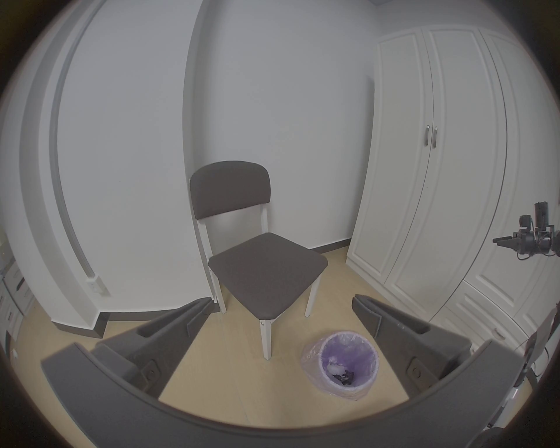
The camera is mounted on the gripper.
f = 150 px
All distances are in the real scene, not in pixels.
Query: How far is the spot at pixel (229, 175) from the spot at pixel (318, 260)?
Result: 19.5 inches
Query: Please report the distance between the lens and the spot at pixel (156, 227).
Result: 19.6 inches
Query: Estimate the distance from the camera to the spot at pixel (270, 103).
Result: 27.6 inches
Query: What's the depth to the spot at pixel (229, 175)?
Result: 22.4 inches
